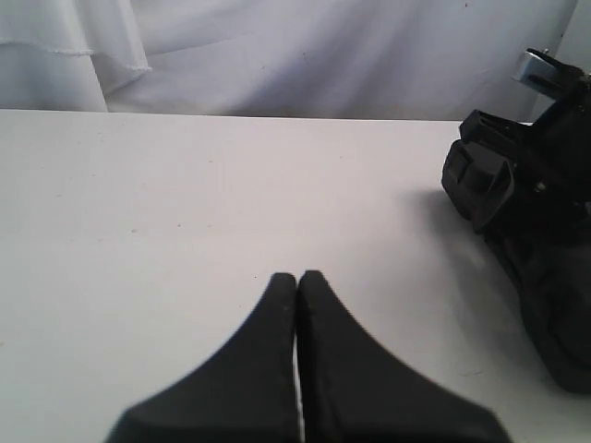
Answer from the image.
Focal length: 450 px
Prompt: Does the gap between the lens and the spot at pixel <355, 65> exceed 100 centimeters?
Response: No.

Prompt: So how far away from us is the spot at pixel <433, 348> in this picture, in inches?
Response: 13.3 inches.

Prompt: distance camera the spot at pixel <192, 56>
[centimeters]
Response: 81.8 centimeters.

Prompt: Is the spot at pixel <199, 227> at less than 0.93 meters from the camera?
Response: Yes.

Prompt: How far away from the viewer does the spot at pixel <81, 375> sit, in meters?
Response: 0.312 meters.

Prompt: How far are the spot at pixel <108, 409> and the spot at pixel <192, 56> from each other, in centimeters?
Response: 65.9 centimeters.

